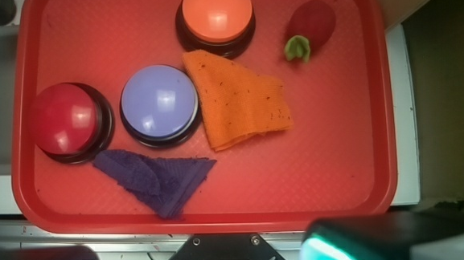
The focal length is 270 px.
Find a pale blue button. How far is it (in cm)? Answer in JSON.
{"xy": [160, 105], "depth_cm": 26.4}
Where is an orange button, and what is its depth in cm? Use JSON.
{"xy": [215, 14], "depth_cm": 27.3}
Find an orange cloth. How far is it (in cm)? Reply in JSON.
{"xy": [238, 103], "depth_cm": 26.3}
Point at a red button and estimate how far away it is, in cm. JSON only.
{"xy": [69, 121], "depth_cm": 25.7}
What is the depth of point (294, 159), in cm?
29.6
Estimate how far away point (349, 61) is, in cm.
30.2
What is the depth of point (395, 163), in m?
0.282
